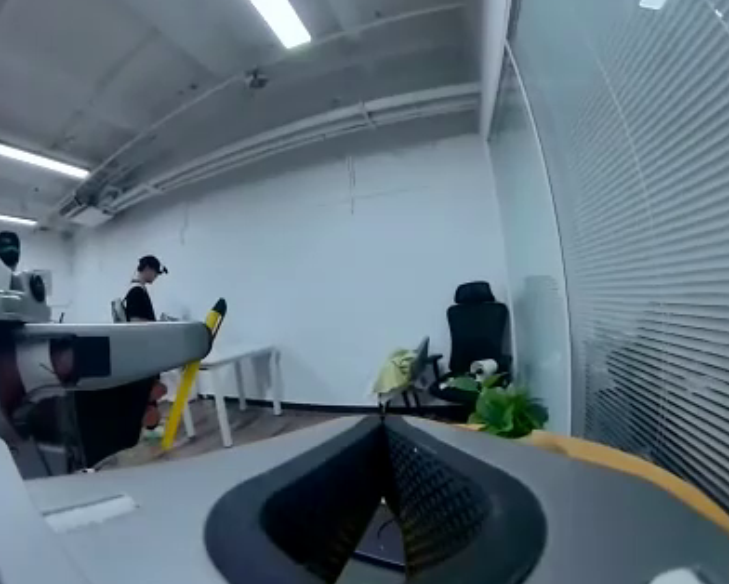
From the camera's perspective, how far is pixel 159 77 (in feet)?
7.587

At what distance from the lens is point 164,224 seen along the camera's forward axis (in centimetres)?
358.1

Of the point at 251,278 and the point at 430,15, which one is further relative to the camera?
the point at 251,278

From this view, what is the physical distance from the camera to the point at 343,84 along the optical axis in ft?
7.994

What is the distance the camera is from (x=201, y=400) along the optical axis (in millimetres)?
3212

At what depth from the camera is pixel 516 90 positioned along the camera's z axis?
111.9cm

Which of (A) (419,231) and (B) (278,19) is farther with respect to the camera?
(A) (419,231)

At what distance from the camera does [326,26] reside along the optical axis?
1.978 meters

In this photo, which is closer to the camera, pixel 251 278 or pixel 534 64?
pixel 534 64

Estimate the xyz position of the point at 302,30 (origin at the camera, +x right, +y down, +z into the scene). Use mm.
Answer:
(-430, -1647, 1354)

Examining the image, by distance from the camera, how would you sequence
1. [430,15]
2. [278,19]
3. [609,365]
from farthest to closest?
1. [430,15]
2. [278,19]
3. [609,365]

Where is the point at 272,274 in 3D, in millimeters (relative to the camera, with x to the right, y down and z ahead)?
(-999, -184, 2983)

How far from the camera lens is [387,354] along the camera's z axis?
2607 millimetres

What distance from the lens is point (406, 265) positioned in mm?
2543

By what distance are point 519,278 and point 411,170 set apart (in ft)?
4.844

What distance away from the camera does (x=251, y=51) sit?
219.8 cm

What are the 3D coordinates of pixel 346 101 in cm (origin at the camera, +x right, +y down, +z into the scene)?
(-20.6, -193.1, 249.3)

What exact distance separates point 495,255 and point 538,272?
992mm

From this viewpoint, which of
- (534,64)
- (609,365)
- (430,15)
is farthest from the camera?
(430,15)

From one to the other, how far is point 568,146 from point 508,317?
5.097 ft

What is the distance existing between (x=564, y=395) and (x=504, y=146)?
1547 millimetres

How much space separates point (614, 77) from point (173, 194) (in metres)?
4.702

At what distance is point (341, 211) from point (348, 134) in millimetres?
867
